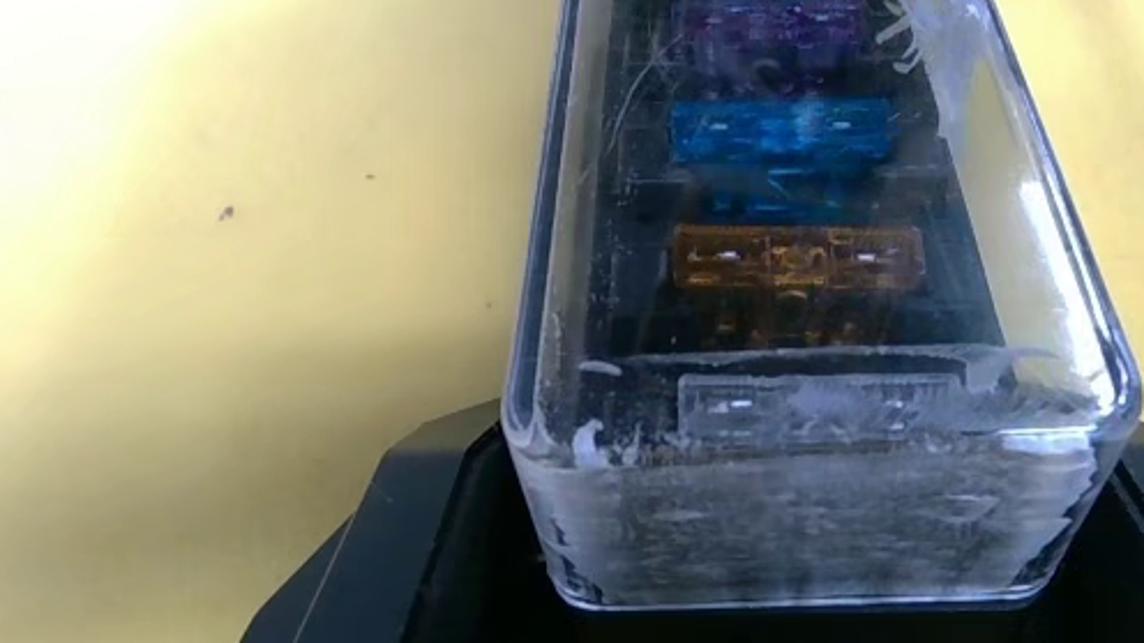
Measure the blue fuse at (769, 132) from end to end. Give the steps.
Physical span ≈ 2.0 cm
Opposite edges: (669, 134), (893, 130)
Span in pixels = √((893 − 669)² + (134 − 130)²) = 224 px
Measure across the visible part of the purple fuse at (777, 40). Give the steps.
Physical span ≈ 1.7 cm
Opposite edges: (683, 40), (863, 40)
Span in pixels = 863 − 683 = 180 px
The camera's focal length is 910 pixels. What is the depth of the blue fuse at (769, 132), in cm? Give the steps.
Distance from the camera = focal length × physical span / span in pixels = 910 × 2.0 / 224 = 8.1 cm
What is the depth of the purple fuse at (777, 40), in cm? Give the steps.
Distance from the camera = focal length × physical span / span in pixels = 910 × 1.7 / 180 = 8.6 cm
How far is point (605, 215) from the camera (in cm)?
7.4
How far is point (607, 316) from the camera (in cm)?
6.6
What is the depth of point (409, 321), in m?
0.120
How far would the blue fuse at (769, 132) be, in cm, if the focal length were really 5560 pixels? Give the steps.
Distance from the camera = focal length × physical span / span in pixels = 5560 × 2.0 / 224 = 49.6 cm
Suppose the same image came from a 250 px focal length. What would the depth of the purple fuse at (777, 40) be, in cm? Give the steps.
Distance from the camera = focal length × physical span / span in pixels = 250 × 1.7 / 180 = 2.4 cm
